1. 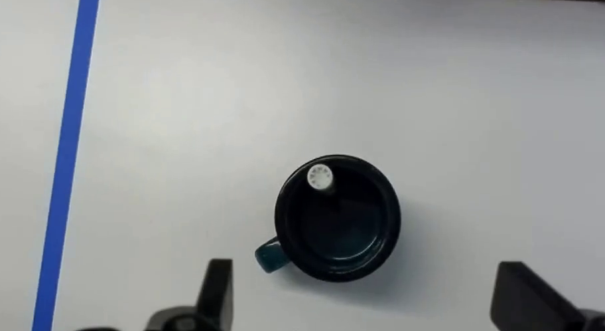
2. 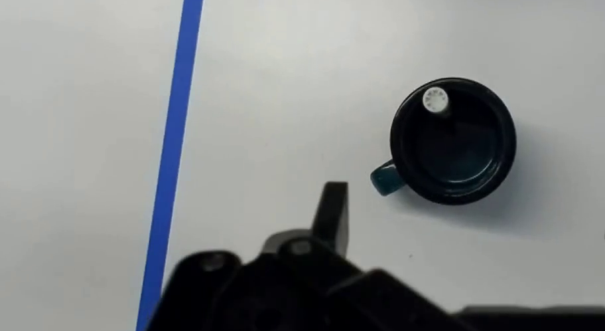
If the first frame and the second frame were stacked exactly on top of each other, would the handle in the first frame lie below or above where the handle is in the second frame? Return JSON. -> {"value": "below"}
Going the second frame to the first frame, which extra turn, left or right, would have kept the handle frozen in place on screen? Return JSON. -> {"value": "left"}
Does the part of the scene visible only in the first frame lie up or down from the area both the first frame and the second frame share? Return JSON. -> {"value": "up"}
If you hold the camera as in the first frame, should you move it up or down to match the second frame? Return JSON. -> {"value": "down"}
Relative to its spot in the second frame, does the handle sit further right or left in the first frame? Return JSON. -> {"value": "left"}
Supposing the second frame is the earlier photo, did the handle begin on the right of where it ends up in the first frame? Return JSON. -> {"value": "yes"}
